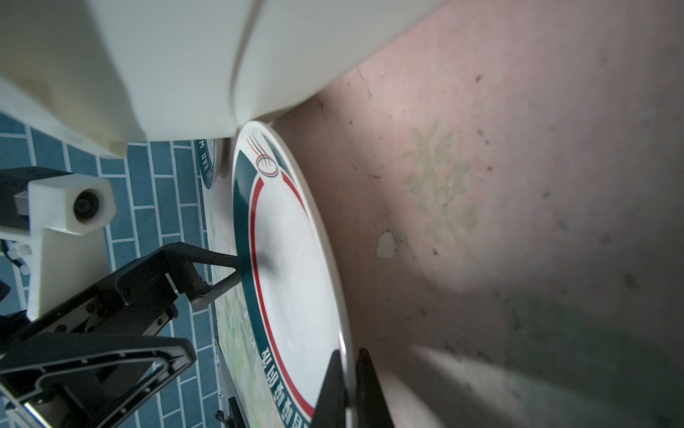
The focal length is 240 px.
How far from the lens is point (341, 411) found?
6.5 centimetres

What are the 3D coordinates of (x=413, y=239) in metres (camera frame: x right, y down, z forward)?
(0.023, 0.006, 0.084)

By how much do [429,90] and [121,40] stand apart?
7.4 cm

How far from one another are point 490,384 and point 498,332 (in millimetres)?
16

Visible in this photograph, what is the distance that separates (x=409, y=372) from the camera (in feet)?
0.30

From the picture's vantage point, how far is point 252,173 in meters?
0.16

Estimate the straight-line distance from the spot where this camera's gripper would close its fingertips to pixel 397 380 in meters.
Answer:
0.02

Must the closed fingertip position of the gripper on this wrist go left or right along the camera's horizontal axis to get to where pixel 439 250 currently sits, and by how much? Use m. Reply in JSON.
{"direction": "right", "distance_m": 0.030}

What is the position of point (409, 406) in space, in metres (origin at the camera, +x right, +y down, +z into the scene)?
(0.024, 0.067, 0.094)

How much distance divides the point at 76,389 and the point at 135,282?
3.11 inches

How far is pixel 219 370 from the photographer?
1.967 ft

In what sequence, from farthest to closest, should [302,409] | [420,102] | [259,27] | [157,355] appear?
[302,409] > [157,355] > [420,102] > [259,27]

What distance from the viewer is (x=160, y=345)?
116mm

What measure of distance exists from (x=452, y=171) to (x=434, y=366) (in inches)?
2.41

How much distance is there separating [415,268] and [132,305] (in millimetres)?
212

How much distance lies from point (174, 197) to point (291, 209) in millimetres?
564

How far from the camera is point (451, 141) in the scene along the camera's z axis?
0.227 ft

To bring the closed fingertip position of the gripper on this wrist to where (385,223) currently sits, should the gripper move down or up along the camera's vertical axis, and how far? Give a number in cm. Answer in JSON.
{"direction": "up", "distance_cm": 5.0}

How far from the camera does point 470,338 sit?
0.07 metres

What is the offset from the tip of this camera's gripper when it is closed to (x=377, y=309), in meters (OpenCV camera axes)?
(0.014, -0.016, 0.008)

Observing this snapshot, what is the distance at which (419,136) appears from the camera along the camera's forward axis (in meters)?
0.08

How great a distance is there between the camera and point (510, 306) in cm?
6.2

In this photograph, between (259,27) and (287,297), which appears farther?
(287,297)

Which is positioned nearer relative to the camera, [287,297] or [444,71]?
[444,71]

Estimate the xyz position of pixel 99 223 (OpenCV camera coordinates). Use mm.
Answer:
(-160, 0, 155)

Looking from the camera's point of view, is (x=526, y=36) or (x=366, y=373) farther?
(x=366, y=373)

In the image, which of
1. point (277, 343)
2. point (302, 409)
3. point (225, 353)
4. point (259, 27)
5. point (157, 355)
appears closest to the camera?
point (259, 27)
